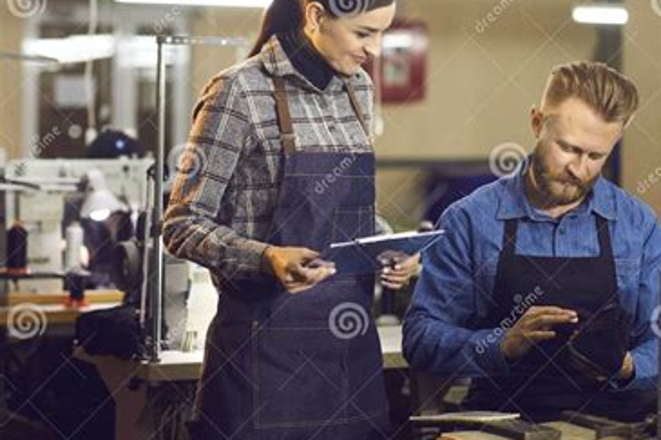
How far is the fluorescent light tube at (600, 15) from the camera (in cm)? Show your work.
Edges: (571, 13), (628, 15)
True span: about 30.5 cm
Apparent span = sqrt((628 - 571)^2 + (15 - 13)^2) = 57 px
Focal length: about 1590 px
Distance from the camera = focal length * true span / apparent span = 1590 * 30.5 / 57 = 850.8 cm
